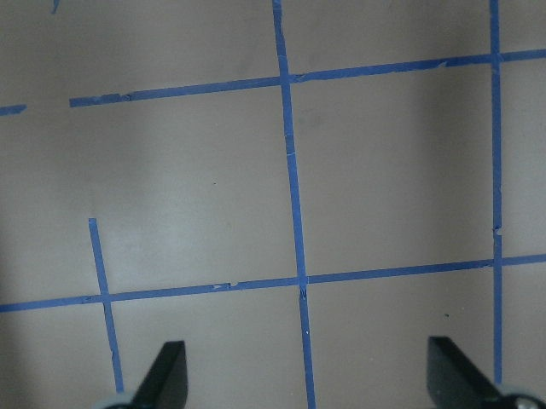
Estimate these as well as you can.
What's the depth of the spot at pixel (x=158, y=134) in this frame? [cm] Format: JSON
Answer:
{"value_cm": 46.3}
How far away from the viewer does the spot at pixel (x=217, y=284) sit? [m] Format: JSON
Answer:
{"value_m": 0.492}
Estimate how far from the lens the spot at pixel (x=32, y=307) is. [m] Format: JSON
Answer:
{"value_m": 0.501}
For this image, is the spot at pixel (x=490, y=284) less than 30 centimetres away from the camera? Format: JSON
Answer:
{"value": false}
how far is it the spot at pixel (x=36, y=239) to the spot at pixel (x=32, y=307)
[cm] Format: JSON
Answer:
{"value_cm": 9.0}
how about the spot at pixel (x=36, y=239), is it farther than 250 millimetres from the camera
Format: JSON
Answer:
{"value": true}
